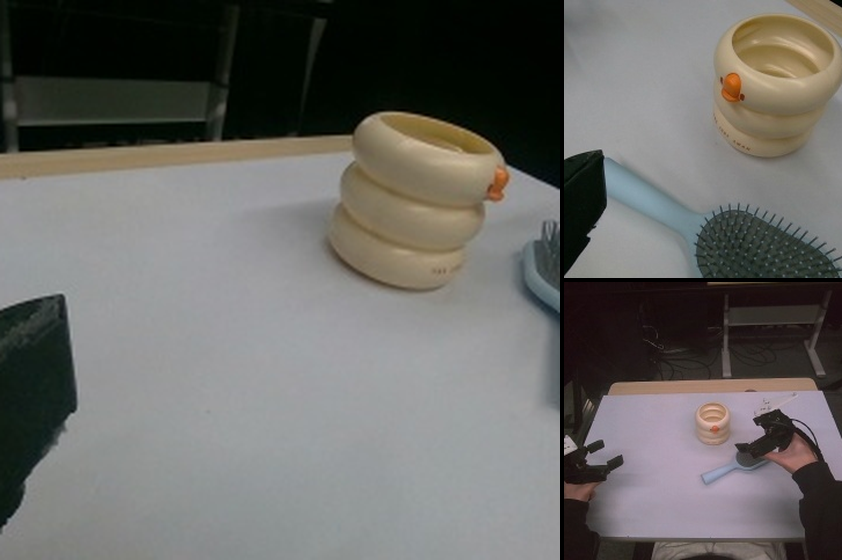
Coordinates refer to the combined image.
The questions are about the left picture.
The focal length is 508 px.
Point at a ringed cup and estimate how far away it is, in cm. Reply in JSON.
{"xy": [416, 201], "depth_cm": 31.7}
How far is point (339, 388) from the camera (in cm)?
26.2
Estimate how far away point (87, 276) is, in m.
0.296
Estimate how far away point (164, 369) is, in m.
0.248
